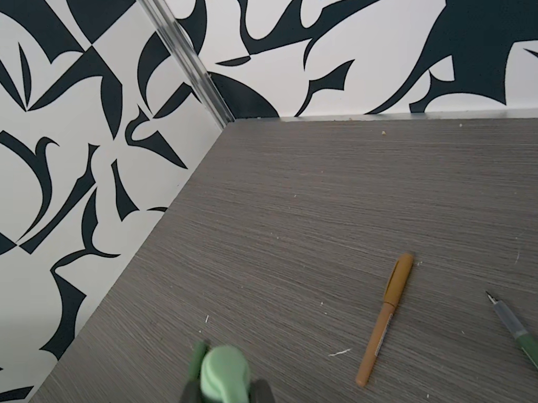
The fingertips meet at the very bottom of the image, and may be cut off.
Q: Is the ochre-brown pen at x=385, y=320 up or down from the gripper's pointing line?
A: Down
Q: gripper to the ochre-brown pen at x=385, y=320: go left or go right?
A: Right
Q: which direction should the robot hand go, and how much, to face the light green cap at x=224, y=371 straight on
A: 0.0 inches to the right; 0.6 inches up
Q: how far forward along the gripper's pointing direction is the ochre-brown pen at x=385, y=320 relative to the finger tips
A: 7.8 inches
